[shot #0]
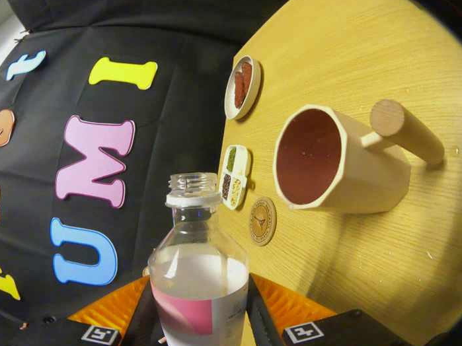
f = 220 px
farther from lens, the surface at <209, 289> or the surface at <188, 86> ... surface at <188, 86>
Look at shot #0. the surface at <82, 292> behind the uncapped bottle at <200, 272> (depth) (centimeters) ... 48.5
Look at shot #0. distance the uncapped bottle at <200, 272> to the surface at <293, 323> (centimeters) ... 5.6
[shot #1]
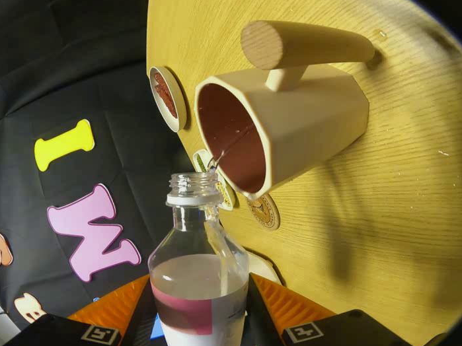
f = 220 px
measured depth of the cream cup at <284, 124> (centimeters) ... 10.0
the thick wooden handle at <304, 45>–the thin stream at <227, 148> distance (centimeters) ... 11.1
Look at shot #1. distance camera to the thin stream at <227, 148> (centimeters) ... 16.6
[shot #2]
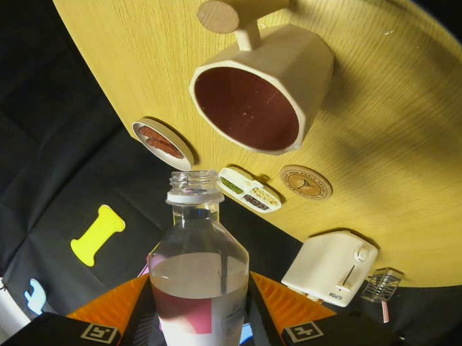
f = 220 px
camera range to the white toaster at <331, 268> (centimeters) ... 32.8
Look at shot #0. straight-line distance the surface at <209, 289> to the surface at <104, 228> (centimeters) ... 71.9
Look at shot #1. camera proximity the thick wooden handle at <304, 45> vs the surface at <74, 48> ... thick wooden handle at <304, 45>
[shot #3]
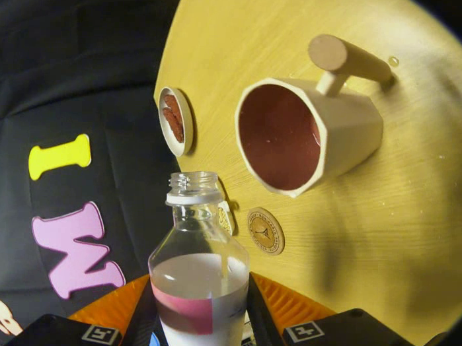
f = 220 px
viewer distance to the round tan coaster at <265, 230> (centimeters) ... 33.1
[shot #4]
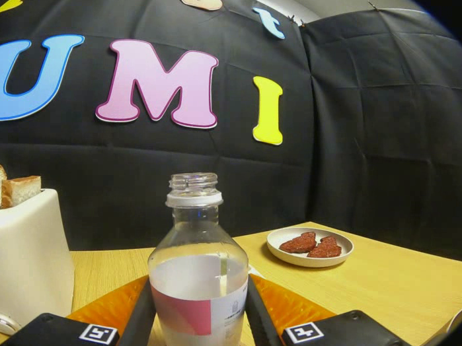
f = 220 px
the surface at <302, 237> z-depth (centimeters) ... 47.5
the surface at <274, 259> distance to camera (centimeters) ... 38.9
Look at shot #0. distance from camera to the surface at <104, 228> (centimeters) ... 64.8
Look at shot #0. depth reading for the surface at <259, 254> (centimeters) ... 34.4
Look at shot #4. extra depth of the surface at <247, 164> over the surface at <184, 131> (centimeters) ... 15.2
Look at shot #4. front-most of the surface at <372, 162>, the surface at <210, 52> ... surface at <210, 52>
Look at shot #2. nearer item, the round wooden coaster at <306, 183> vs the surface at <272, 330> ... surface at <272, 330>
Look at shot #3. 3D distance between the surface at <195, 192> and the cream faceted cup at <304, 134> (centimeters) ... 11.7
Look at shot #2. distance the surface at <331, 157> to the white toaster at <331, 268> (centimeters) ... 23.5
